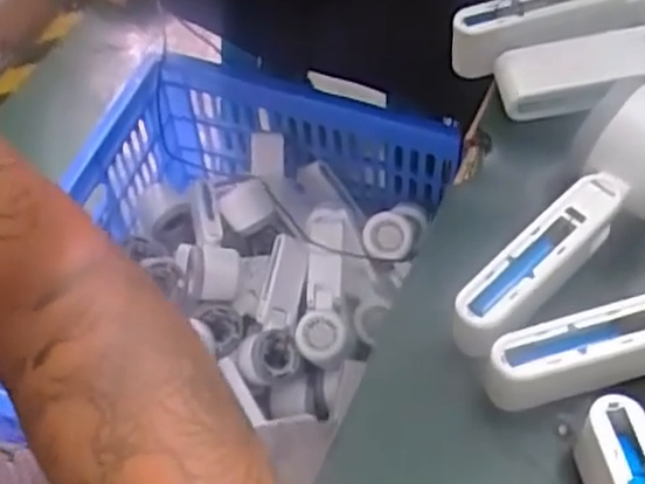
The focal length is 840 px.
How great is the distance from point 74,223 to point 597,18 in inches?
12.42

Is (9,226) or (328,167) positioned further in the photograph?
(328,167)

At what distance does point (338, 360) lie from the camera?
86.9 cm

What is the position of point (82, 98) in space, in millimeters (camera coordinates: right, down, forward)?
(-372, -222, 1282)

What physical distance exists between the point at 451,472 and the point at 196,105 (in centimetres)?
65.9

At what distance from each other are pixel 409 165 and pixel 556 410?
1.821 ft

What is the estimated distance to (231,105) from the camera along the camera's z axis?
92.3cm

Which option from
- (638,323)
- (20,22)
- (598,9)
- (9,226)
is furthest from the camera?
(20,22)

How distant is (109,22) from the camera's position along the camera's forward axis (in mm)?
1337

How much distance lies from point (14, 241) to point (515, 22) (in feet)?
1.001

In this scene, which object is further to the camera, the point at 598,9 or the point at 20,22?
the point at 20,22

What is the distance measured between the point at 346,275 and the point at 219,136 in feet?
0.753

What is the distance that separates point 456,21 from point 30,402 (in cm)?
30.5

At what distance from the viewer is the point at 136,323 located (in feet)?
1.031

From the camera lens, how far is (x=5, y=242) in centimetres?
30.4

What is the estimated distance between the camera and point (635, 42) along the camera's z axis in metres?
0.474

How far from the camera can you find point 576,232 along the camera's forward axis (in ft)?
1.278

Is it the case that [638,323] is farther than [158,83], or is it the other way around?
[158,83]

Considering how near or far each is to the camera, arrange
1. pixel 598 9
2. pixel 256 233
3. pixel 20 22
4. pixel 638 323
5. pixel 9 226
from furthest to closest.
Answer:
1. pixel 20 22
2. pixel 256 233
3. pixel 598 9
4. pixel 638 323
5. pixel 9 226

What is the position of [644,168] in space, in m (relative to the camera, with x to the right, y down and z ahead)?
(0.155, -0.035, 0.412)

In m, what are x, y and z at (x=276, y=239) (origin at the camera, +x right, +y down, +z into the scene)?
(-0.050, -0.003, 0.906)

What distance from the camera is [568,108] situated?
0.469m

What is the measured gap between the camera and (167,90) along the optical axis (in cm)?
93.4
